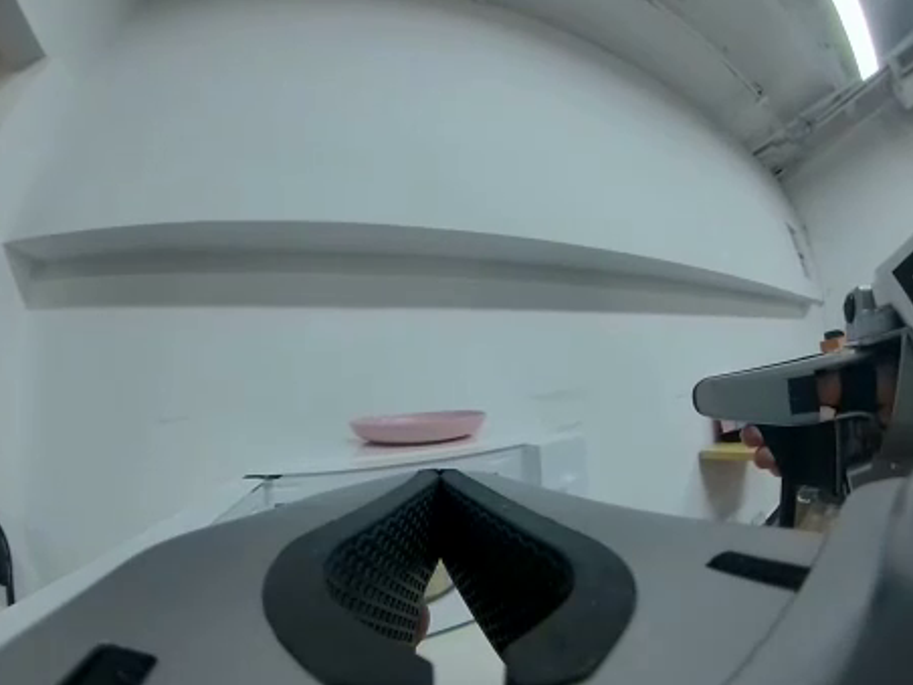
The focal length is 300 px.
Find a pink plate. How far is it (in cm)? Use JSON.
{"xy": [419, 429], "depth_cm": 42.3}
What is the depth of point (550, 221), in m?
0.836
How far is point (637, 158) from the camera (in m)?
1.115
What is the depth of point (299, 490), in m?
0.282
